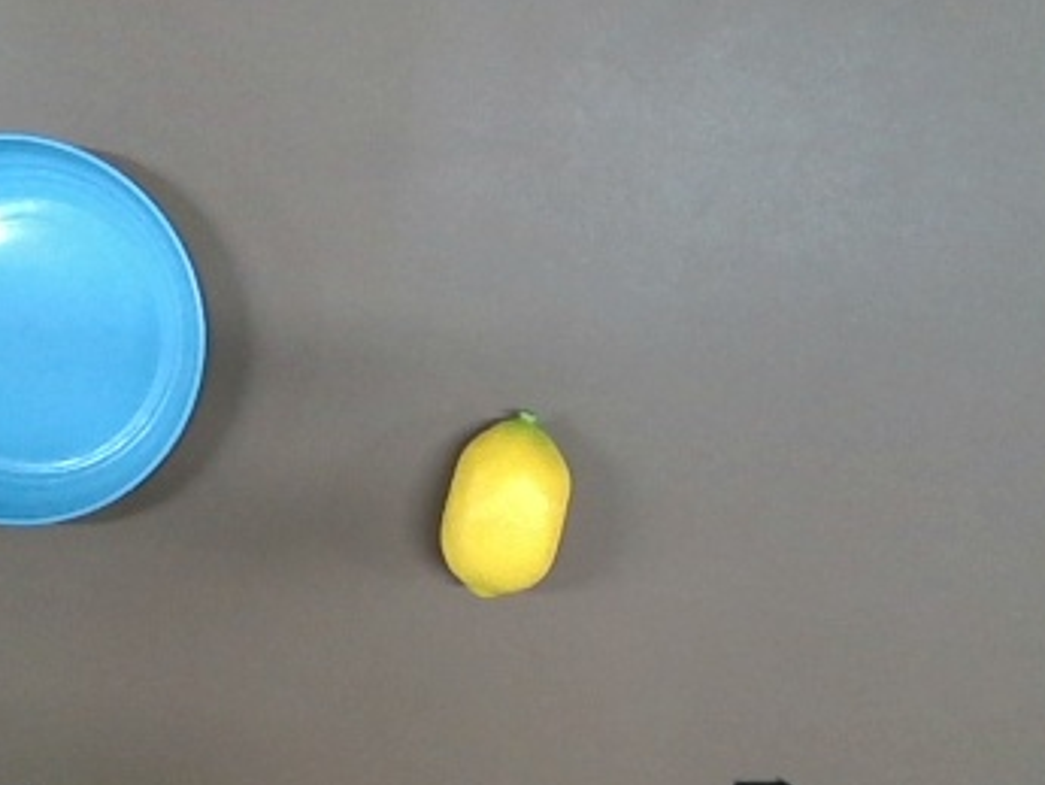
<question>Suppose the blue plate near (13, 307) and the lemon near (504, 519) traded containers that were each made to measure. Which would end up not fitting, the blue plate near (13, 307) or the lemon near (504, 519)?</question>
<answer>the blue plate</answer>
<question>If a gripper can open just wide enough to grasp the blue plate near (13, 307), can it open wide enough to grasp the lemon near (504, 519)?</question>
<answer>yes</answer>
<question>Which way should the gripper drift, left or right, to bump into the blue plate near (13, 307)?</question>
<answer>left</answer>
